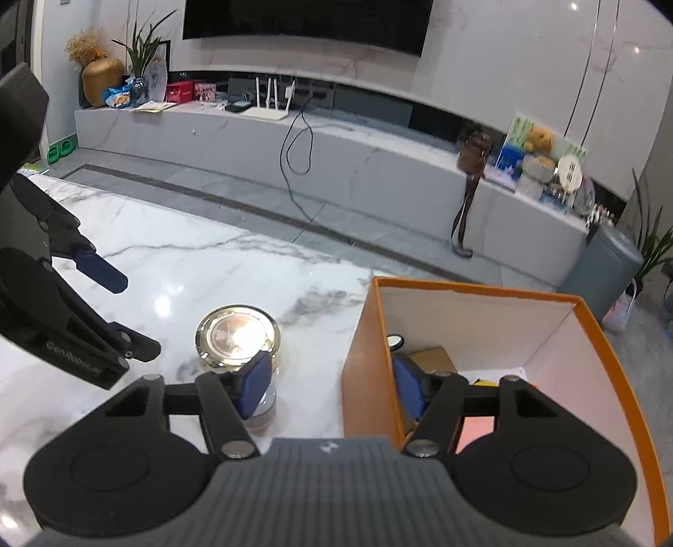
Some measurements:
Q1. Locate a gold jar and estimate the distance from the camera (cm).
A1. <237, 338>, 25 centimetres

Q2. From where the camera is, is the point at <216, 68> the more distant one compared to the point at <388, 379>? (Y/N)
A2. Y.

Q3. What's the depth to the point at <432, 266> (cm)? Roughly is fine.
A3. About 112 centimetres from the camera.

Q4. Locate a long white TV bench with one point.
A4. <337, 143>

